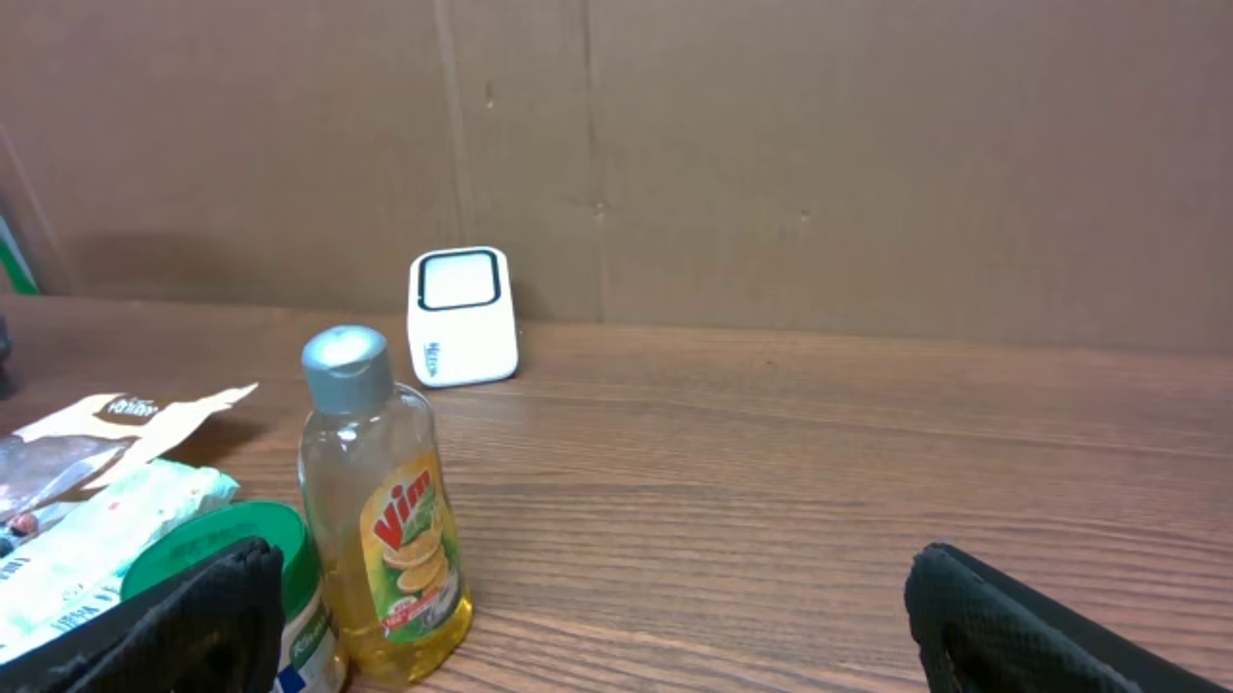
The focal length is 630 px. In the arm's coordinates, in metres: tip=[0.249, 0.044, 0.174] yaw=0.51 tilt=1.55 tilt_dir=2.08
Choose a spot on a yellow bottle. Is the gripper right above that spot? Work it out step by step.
Yellow bottle: pixel (378, 511)
Going straight down, the gripper lands: below the image
Offset right in the image ≈ -0.097 m
Offset up in the image ≈ 0.123 m
Image right, in the arm's axes = (cos(yaw), sin(yaw)) = (cos(0.51), sin(0.51)) = (0.873, 0.488)
Image up, in the arm's axes = (-sin(yaw), cos(yaw)) = (-0.488, 0.873)
Move = offset right * image right + offset up * image up = -0.097 * (0.873, 0.488) + 0.123 * (-0.488, 0.873) = (-0.145, 0.060) m
Goal = tip + move = (0.249, 0.044) + (-0.145, 0.060) = (0.104, 0.104) m
Length of the move = sqrt((-0.145)^2 + 0.060^2) = 0.157 m
Lined up (within 0.02 m)? 0.157 >= 0.02, so no
